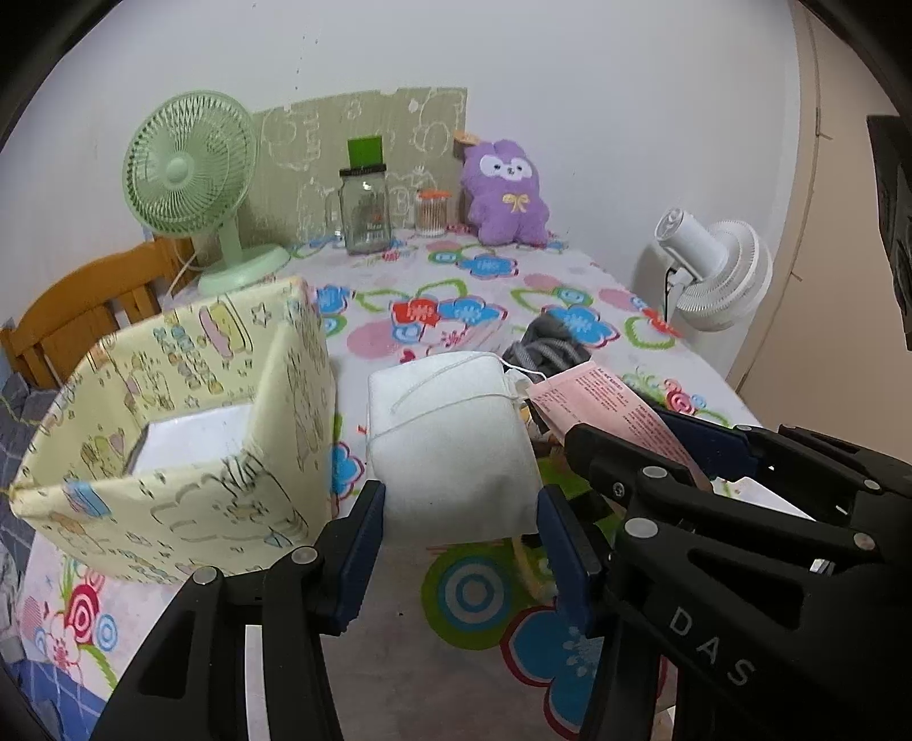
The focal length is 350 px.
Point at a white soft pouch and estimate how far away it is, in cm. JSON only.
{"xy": [450, 445], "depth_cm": 12.8}
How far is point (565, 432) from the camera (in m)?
0.131
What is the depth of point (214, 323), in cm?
18.9
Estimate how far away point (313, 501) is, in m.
0.141
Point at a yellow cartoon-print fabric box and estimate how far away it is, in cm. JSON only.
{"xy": [171, 434], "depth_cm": 21.0}
